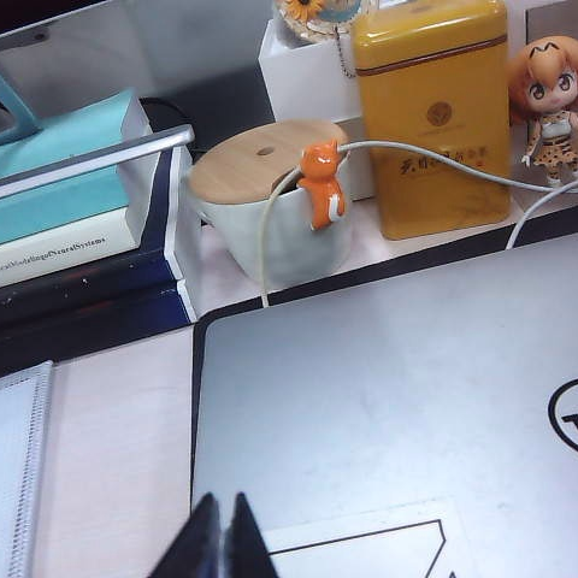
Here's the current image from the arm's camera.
1. Give the horizontal offset in the image from the fingertips to the closed laptop at pixel [430, 399].
right by 2.7 inches
2. Give me the range from the camera to the lidded mug at pixel [278, 207].
12.3 inches
3. Sideways and up-down adjustment to point the claw at the figurine at pixel [556, 101]?
right by 6.7 inches; up by 0.2 inches
4. How far must the fingertips go to be at the yellow tin at pixel [430, 121]?
11.1 inches
5. What's the along-axis gap between the gripper tips and the figurine at pixel [556, 101]?
11.1 inches
